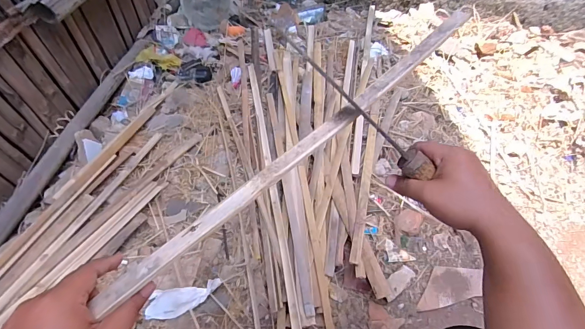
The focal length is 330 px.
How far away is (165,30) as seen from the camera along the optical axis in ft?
4.088

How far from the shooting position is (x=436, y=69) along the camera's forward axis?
1.167 metres

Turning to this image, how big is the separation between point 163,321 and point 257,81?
732mm

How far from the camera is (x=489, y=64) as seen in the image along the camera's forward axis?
1211 millimetres

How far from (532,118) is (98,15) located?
4.549 ft

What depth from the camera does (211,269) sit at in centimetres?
80.1

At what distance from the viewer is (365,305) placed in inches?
29.87

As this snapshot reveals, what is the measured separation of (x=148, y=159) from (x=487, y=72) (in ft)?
3.823

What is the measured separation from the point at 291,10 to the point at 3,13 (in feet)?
3.020

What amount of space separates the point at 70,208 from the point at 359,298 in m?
0.711

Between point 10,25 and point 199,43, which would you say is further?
point 199,43

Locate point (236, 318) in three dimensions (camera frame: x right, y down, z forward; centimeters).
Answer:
(-12.3, 34.0, 74.0)

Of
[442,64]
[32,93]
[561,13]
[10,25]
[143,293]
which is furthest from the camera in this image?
[561,13]

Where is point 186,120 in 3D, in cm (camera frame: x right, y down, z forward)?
(-32.1, -13.4, 102.6)

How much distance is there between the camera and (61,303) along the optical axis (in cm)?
27.8

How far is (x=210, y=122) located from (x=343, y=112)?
27.51 inches

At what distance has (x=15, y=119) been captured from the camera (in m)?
0.805

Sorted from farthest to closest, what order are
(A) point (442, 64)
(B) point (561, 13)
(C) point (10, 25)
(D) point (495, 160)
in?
(B) point (561, 13)
(A) point (442, 64)
(D) point (495, 160)
(C) point (10, 25)

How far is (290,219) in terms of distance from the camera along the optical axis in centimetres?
80.6

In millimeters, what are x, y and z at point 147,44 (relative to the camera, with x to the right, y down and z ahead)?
(-513, -427, 1199)

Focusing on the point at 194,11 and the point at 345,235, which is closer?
the point at 345,235

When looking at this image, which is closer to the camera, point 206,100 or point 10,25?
point 10,25

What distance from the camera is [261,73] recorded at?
1144 mm
